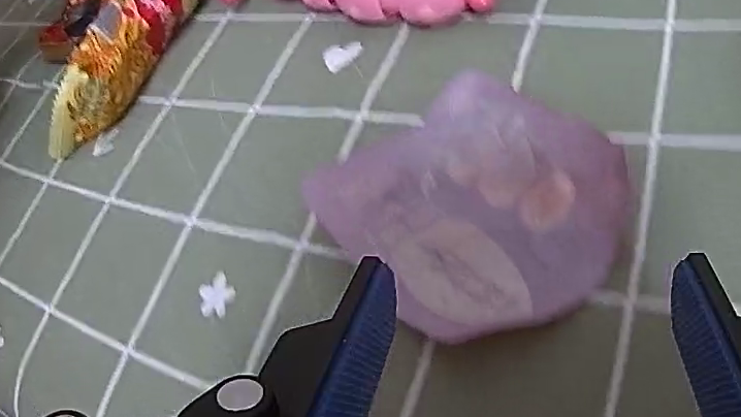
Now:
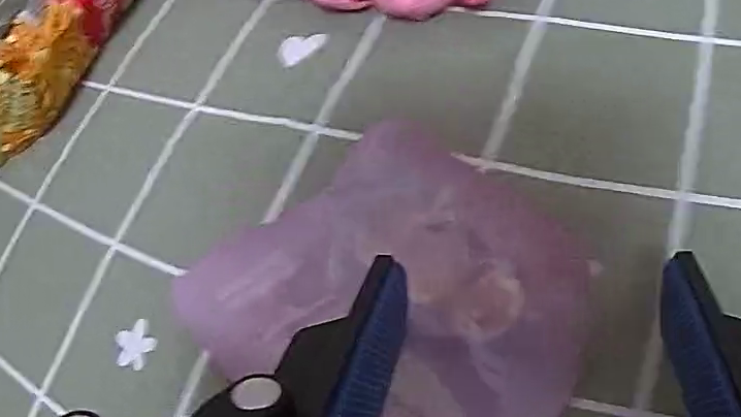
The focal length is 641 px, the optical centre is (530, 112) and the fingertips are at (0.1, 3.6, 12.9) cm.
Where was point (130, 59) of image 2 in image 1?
[188, 77]
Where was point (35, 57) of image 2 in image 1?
[109, 61]
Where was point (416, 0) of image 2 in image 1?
[436, 10]
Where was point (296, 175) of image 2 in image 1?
[348, 152]
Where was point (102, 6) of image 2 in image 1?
[165, 22]
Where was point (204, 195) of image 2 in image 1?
[267, 177]
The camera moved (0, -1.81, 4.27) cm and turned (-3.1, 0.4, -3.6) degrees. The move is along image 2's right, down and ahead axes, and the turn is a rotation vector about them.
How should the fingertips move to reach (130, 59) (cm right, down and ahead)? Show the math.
Same point in image 1: (188, 77)
Lens distortion: too large to triangulate
Estimated depth ≈ 19.7 cm
Right of the camera ≈ -14.3 cm
Down from the camera ≈ -1.9 cm
Offset = (right, down, depth) - fingertips = (-14.3, -1.9, 19.7) - (0.1, 3.6, 12.9) = (-14.4, -5.5, 6.8) cm
Between the fingers? no
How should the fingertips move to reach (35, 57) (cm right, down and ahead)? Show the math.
Same point in image 1: (109, 61)
Lens distortion: too large to triangulate
Estimated depth ≈ 17.0 cm
Right of the camera ≈ -16.9 cm
Down from the camera ≈ -1.9 cm
Offset = (right, down, depth) - fingertips = (-16.9, -1.9, 17.0) - (0.1, 3.6, 12.9) = (-17.0, -5.5, 4.1) cm
Between the fingers? no
